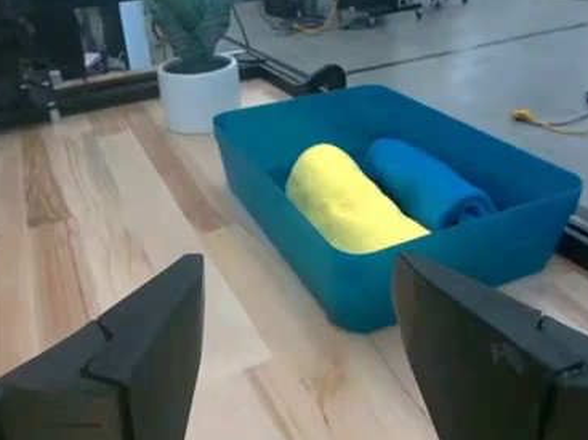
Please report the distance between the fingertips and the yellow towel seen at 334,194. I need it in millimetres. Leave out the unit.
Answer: 285
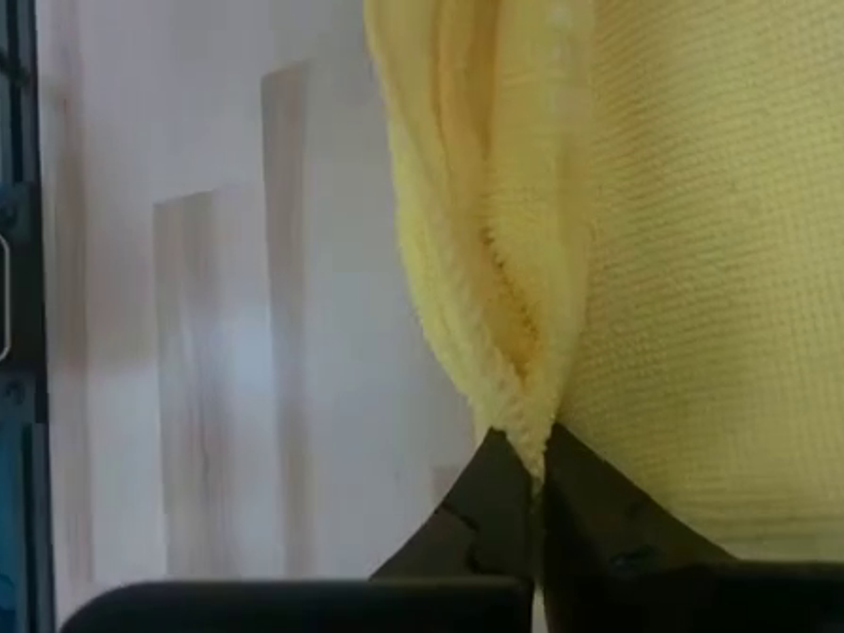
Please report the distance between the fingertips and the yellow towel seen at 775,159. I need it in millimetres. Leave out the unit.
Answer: 66
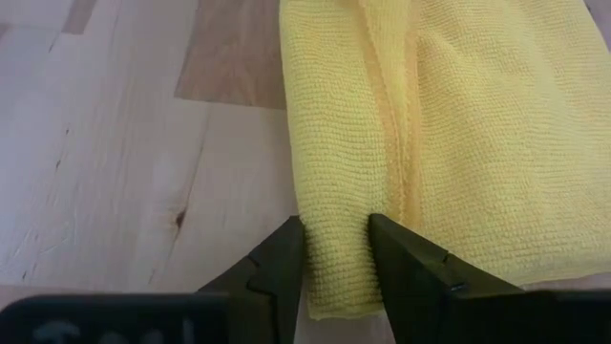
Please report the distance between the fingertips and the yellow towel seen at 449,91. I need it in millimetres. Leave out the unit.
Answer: 65
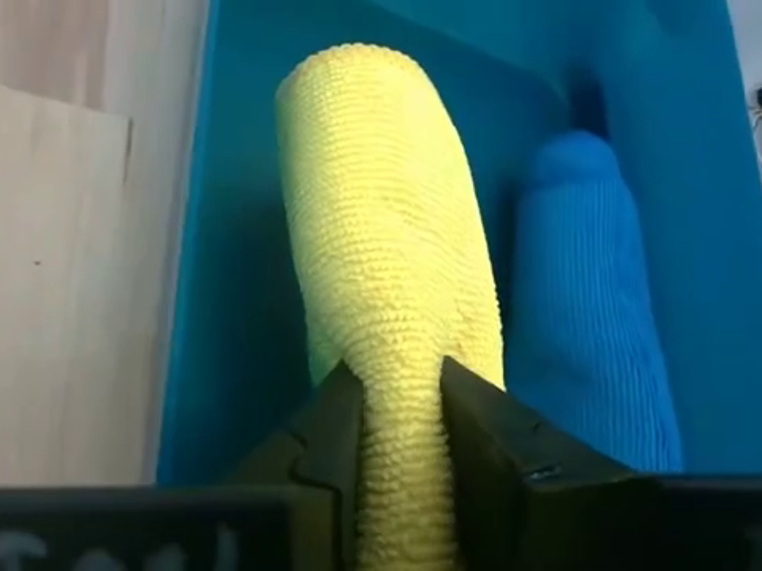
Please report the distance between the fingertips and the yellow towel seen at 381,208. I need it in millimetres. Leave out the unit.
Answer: 35
